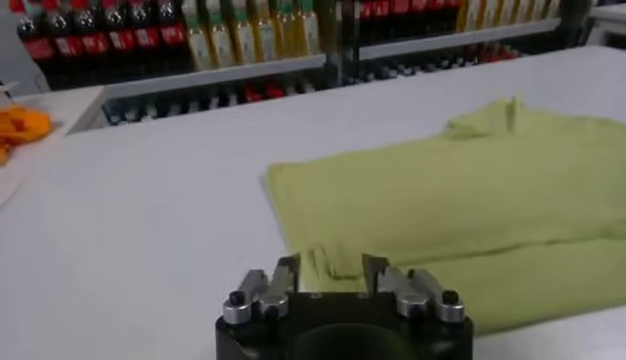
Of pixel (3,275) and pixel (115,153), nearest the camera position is pixel (3,275).
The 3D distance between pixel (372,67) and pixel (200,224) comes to 119.7 centimetres.
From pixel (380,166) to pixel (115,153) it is 39.8 centimetres.
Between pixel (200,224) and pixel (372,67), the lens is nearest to pixel (200,224).
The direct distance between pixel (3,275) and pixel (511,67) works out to 88.5 centimetres.
